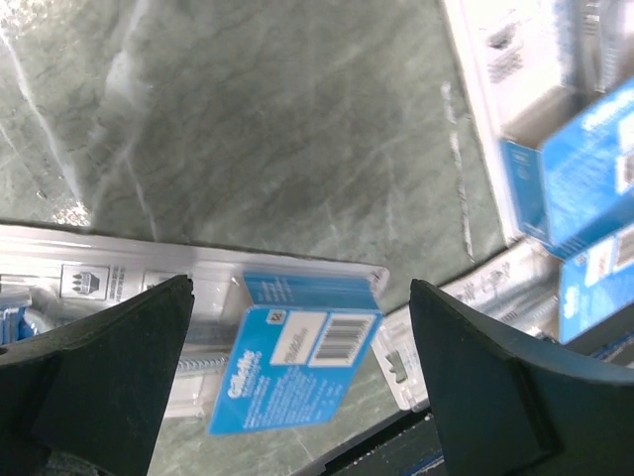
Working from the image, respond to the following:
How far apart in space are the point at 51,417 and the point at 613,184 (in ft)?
0.813

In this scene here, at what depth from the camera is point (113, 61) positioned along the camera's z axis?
11.8 centimetres

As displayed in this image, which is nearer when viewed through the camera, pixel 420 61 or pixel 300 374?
pixel 420 61

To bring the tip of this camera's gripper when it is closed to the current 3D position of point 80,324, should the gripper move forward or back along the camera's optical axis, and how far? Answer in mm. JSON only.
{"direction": "back", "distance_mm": 54}

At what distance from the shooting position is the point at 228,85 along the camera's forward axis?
0.133m

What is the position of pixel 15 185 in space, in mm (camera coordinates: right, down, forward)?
(-99, -18, 126)

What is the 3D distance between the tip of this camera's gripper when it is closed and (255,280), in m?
0.032

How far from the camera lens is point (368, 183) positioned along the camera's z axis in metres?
0.173

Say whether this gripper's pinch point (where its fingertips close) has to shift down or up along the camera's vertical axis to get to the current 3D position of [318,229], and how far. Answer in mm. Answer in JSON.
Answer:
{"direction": "up", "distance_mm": 23}

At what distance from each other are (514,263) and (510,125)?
0.093 m

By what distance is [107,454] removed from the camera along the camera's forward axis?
91mm

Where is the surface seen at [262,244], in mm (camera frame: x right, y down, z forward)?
(-23, 2, 170)

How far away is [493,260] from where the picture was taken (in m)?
0.229

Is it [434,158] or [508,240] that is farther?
[508,240]

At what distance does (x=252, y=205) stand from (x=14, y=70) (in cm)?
8.5

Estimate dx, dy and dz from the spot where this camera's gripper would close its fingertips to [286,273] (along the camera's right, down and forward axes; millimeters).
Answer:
(-7, -3, 31)

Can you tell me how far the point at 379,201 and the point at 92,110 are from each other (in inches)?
4.67

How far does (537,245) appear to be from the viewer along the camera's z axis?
0.769ft

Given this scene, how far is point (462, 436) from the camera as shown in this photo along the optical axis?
0.317ft

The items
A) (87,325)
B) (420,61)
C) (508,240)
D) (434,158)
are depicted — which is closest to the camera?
(87,325)

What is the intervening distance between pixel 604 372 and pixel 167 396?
119 millimetres

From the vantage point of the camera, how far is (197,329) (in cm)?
17.6

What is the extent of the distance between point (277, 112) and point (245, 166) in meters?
0.024

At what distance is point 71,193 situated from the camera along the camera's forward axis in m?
0.133

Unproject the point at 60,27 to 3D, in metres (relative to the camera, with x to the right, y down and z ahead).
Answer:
(-0.073, -0.061, 0.110)

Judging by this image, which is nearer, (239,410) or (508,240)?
(239,410)

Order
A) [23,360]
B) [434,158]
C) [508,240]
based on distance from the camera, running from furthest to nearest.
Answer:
[508,240] > [434,158] > [23,360]
